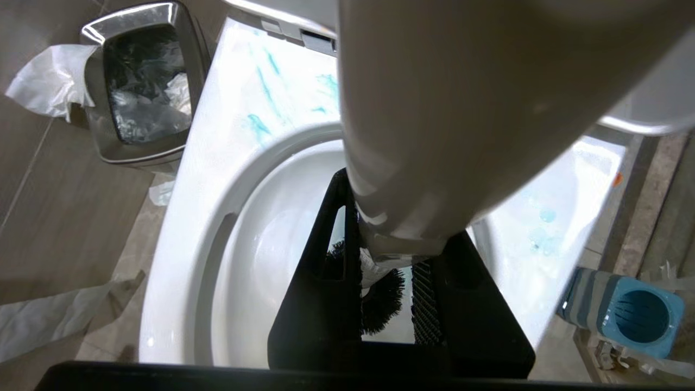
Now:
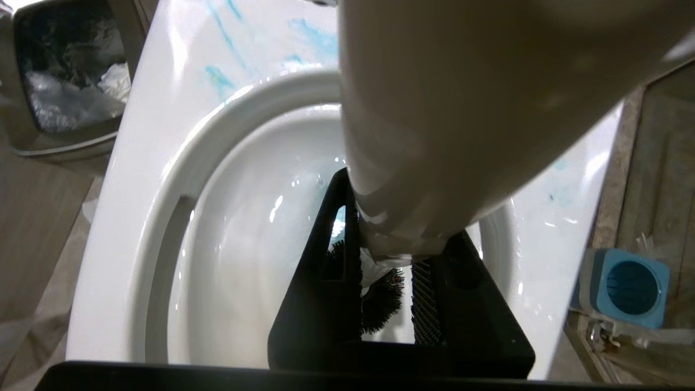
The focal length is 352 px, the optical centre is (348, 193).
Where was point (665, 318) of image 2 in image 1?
[672, 350]
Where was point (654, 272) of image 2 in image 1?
[667, 305]
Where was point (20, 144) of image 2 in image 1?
[106, 154]
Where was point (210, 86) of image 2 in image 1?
[250, 131]
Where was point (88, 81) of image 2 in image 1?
[157, 90]
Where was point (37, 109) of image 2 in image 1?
[119, 123]
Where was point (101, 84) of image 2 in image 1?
[167, 91]
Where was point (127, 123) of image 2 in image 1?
[187, 158]
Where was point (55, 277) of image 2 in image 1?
[127, 248]
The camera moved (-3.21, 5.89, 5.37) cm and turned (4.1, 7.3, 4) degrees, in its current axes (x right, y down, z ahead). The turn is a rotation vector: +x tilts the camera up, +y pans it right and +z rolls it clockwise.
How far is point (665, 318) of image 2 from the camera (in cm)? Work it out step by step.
In image 1: (672, 350)
Lens distortion: too large to triangulate
Depth ≈ 53.7 cm
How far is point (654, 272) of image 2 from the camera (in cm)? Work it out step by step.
In image 1: (667, 305)
Lens distortion: small
Corrected for the turn = (667, 305) rotated by (-4.1, -7.3, -4) degrees = (606, 301)
Shift in x = 606 − 654 = -48 px
Pixels from centre = 606 − 348 = 258 px
Depth = (focal length × move right − pixels from centre × move ahead) / shift = (352 × (-3.21) − 258 × 5.37) / (-48) = (-1129.92 − 1385.46) / (-48) = -2515.38 / (-48) = 52.4 cm
